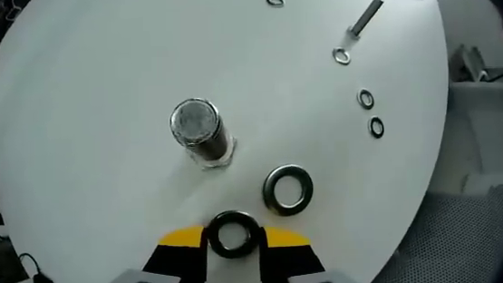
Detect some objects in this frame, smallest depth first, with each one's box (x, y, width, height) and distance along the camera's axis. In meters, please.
small metal bolt: [169, 98, 67, 70]; 0.070 m
small metal washer: [368, 116, 16, 23]; 0.135 m
small metal washer: [356, 89, 18, 21]; 0.139 m
small metal washer: [332, 47, 19, 18]; 0.147 m

